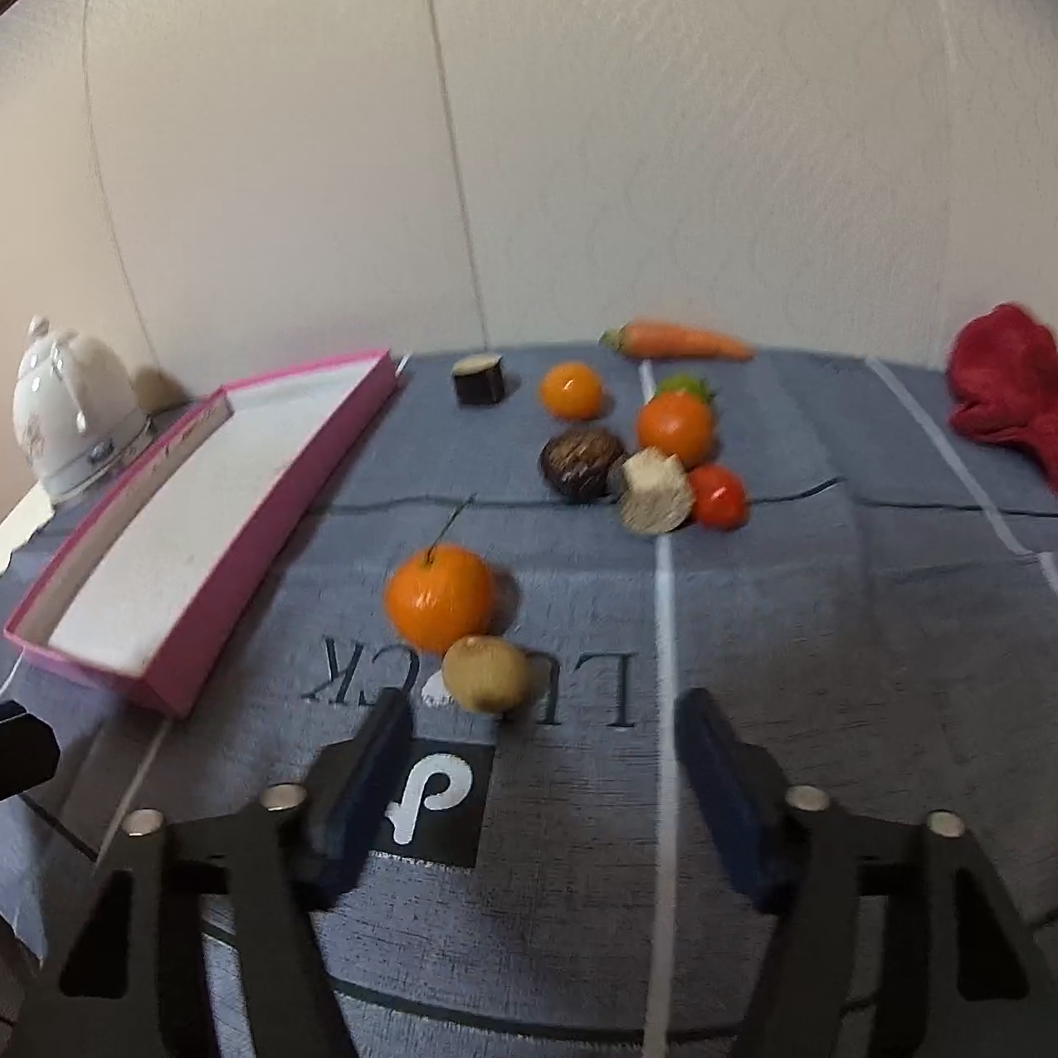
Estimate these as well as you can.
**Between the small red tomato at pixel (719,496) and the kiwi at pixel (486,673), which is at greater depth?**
The small red tomato.

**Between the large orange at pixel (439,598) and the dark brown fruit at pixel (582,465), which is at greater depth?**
The dark brown fruit.

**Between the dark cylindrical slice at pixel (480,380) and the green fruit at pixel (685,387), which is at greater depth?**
The dark cylindrical slice.

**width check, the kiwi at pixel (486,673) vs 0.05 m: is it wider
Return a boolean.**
False

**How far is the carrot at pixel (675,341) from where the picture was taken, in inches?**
~13.2 in.

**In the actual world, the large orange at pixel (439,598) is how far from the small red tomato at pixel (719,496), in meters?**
~0.118 m.

